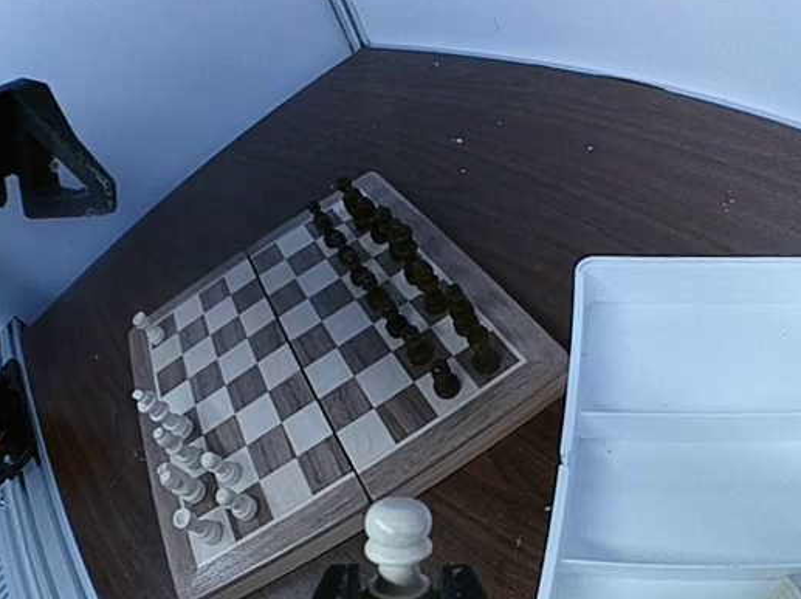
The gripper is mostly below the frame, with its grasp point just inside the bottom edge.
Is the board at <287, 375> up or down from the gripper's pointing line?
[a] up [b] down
[b] down
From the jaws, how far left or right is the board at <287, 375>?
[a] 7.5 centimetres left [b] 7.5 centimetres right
[a] 7.5 centimetres left
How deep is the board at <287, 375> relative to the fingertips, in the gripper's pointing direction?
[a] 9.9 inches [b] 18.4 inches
[a] 9.9 inches
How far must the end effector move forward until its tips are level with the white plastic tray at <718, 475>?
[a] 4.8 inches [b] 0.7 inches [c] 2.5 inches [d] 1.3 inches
[a] 4.8 inches
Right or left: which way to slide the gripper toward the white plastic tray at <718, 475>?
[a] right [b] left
[a] right
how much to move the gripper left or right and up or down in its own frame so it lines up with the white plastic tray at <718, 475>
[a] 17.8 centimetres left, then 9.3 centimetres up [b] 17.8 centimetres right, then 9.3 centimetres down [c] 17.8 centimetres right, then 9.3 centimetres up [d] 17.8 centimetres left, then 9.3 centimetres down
[b] 17.8 centimetres right, then 9.3 centimetres down
